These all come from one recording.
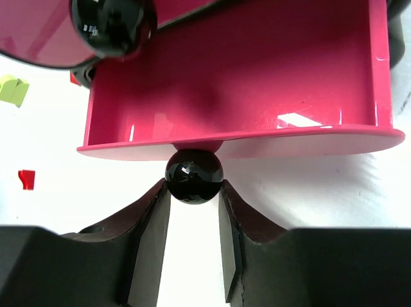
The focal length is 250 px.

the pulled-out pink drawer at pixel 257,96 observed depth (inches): 5.5
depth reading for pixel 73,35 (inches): 5.0
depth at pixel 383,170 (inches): 6.5
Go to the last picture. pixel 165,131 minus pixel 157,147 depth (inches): 1.3
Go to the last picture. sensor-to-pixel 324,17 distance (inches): 4.8
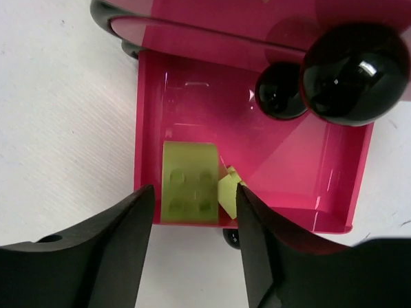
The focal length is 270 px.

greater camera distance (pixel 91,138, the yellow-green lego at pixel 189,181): pixel 91,138
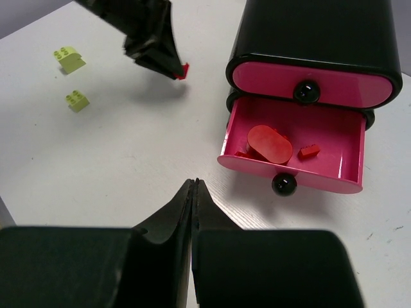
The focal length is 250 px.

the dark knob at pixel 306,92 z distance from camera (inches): 11.1
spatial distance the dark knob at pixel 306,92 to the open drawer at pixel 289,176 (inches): 4.0
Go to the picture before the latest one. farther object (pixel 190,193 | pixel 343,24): pixel 190,193
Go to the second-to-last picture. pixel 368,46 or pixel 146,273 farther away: pixel 146,273
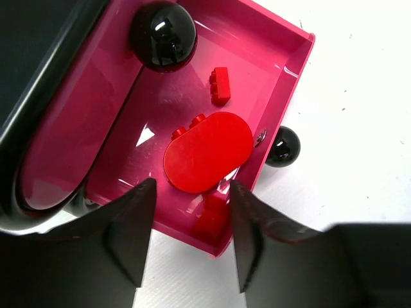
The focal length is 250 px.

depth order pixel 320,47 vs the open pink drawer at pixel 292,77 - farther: pixel 320,47
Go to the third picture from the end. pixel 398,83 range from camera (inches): 2.9
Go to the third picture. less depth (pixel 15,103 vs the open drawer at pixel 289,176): open drawer at pixel 289,176
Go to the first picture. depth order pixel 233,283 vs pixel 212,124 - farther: pixel 212,124
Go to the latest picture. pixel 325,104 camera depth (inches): 10.9
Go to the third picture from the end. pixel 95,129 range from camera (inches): 8.9
